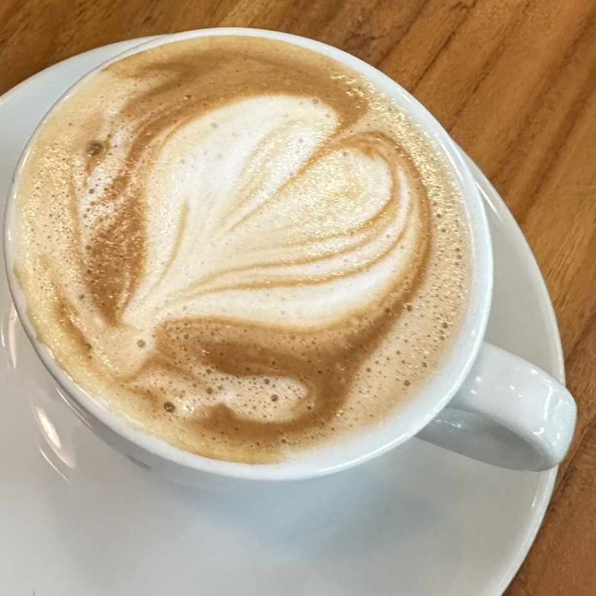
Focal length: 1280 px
What's your best estimate of how long the white ceramic cup at (434, 413) is, in inches?
Roughly 4.5 in.
Planning a pinch grasp: is the cup rim at (352, 441) narrower than the 3 in finger gap? Reply YES or NO.
NO.
Judging by the image, how wide do you think the cappuccino cup at (264, 267) is, in inches?
Roughly 3.7 in.
I need the width of the cup handle at (506, 414). Use inches.
Roughly 1.1 in.
